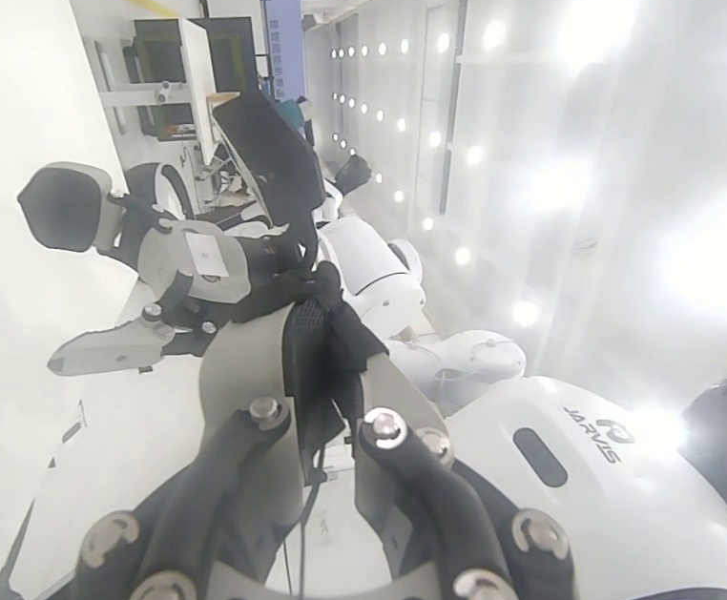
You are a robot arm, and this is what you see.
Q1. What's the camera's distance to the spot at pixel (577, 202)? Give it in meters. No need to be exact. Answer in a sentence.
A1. It's about 4.3 meters away.

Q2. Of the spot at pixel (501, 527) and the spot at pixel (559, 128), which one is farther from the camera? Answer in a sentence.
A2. The spot at pixel (559, 128), it's more distant.

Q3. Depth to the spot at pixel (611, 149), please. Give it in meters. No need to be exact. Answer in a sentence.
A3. It's roughly 3.9 meters from the lens.

